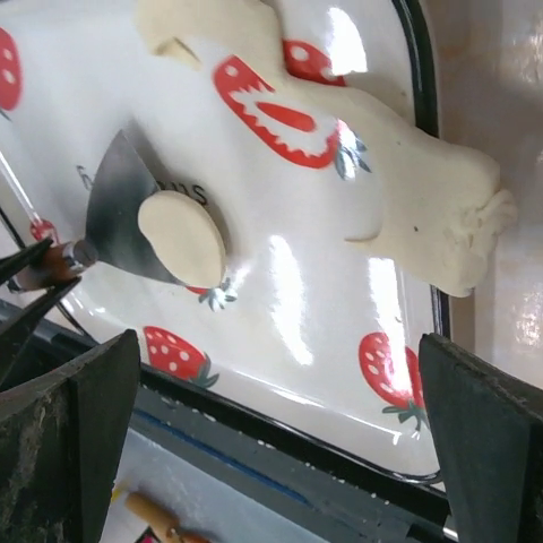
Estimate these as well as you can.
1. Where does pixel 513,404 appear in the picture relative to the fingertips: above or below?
below
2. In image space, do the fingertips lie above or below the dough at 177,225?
below
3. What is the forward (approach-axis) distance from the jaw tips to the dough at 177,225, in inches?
4.1 inches
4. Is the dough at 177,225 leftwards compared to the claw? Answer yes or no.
yes
